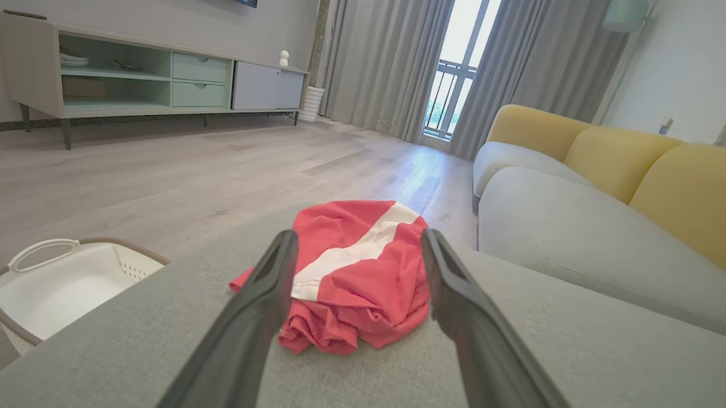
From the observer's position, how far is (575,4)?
2998mm

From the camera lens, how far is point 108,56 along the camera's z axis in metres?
1.53

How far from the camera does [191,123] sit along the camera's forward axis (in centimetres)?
221.5

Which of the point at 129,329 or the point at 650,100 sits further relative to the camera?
the point at 650,100

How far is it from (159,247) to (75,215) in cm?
31.1

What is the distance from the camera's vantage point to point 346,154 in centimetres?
244.7

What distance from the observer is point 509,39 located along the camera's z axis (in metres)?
3.25

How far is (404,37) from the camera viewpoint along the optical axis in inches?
138.57

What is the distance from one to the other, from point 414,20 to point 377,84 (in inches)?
29.85

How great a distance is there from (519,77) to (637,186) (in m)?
2.24

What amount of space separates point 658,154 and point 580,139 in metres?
1.04

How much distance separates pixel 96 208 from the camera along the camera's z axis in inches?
39.00

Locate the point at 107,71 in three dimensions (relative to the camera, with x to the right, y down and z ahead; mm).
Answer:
(-1208, -630, 1444)

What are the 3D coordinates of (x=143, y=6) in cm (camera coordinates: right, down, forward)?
(-123.7, -112.0, 173.3)

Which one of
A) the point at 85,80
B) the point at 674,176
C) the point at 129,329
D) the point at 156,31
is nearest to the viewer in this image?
the point at 129,329

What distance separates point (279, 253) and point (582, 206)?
1127mm

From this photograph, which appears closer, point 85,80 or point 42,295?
point 42,295

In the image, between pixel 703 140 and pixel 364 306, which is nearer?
pixel 364 306

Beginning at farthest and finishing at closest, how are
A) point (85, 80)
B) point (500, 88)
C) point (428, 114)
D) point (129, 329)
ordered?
point (428, 114) → point (500, 88) → point (85, 80) → point (129, 329)

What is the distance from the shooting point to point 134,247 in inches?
24.20

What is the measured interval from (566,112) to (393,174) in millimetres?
2260

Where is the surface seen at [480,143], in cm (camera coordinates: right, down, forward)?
(132.3, -67.5, 357.0)

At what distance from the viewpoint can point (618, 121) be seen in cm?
260.9
